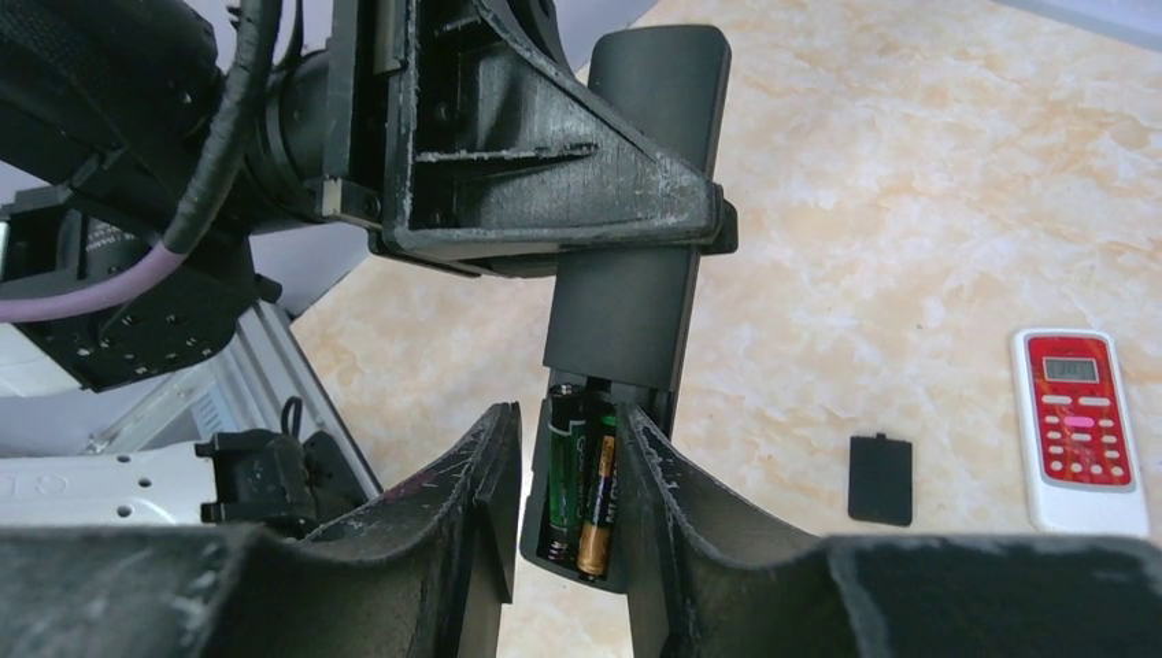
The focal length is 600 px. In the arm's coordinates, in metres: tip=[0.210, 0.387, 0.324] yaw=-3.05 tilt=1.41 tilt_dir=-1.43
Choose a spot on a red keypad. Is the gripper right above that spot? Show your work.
Red keypad: at (1079, 414)
Going straight down, the gripper lands at: (571, 420)
Gap right in the image ≈ 0.237 m
Gap up in the image ≈ 0.080 m
Image right, in the arm's axes = (cos(yaw), sin(yaw)) = (cos(-3.05), sin(-3.05)) = (-0.996, -0.091)
Image up, in the arm's axes = (-sin(yaw), cos(yaw)) = (0.091, -0.996)
Move = gap right × image right + gap up × image up = 0.237 × (-0.996, -0.091) + 0.080 × (0.091, -0.996) = (-0.229, -0.101) m
Goal = tip + move = (0.210, 0.387) + (-0.229, -0.101) = (-0.019, 0.286) m
Distance to move = √((-0.229)² + (-0.101)²) = 0.250 m
Lined up (within 0.02 m)? 0.250 ≥ 0.02, so no
